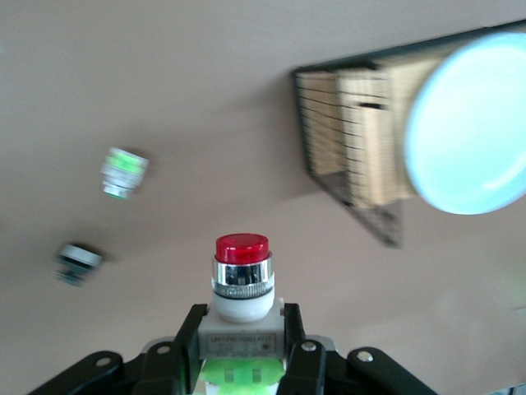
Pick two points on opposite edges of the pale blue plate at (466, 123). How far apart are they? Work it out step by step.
True span ≈ 18.2 cm
Edges: (465, 46), (465, 213)
Span in pixels = 213 - 46 = 167 px
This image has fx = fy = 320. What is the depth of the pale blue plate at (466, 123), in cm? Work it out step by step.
Depth = focal length × true span / span in pixels = 320 × 18.2 / 167 = 34.9 cm
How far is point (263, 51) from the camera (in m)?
0.428
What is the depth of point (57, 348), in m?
0.532
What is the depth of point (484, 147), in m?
0.352
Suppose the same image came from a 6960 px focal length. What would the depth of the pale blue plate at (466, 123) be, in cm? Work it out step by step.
Depth = focal length × true span / span in pixels = 6960 × 18.2 / 167 = 758.5 cm
